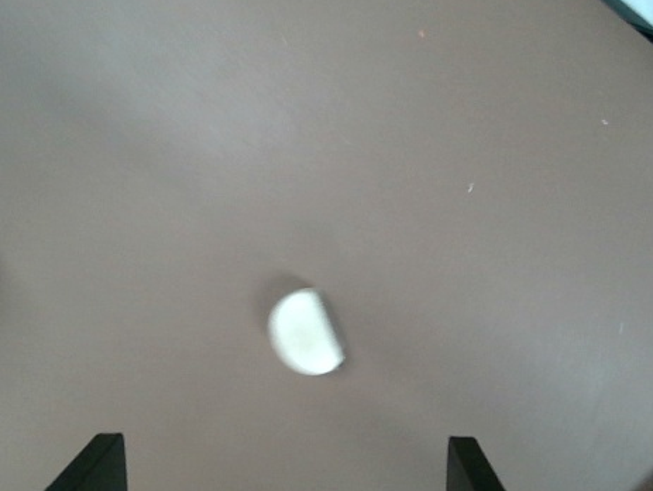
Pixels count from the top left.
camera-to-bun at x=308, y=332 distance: 41 cm.
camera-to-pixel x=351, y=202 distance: 43 cm.
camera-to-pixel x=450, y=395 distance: 44 cm.
